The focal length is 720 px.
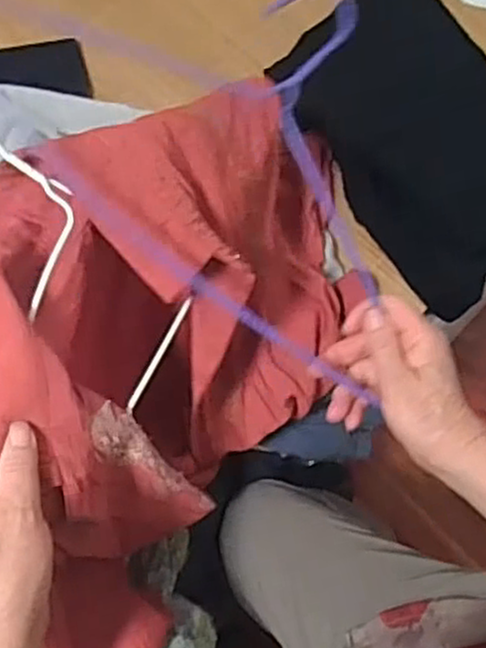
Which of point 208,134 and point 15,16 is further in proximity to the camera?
point 15,16

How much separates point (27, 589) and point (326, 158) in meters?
0.540

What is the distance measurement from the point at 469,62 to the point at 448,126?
0.081 metres

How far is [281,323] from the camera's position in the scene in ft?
2.050

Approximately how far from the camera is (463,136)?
0.777 metres

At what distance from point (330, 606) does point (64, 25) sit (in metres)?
0.714

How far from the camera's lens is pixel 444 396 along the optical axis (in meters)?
0.457

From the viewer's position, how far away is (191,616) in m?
0.657

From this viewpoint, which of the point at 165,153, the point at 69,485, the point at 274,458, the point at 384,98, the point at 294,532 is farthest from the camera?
the point at 384,98

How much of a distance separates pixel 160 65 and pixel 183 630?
601mm

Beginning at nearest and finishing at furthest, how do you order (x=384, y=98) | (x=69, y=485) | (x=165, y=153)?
1. (x=69, y=485)
2. (x=165, y=153)
3. (x=384, y=98)

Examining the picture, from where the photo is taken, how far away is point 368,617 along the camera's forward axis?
0.557m

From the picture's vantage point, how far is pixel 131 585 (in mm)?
629

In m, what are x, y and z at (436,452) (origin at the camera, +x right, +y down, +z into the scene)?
(0.127, 0.085, 0.458)

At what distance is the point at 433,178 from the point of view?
786mm

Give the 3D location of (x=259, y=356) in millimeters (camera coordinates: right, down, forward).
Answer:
(16, 29, 635)

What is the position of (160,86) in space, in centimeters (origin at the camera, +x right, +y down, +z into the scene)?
(-9.0, -26.5, 82.4)

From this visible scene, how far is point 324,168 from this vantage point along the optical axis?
0.774 metres

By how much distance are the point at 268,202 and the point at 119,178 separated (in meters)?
0.155

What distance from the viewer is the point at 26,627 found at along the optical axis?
1.313ft

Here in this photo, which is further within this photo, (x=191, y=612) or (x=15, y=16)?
(x=15, y=16)

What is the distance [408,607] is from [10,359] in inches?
13.70

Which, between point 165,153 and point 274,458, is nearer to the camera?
point 165,153
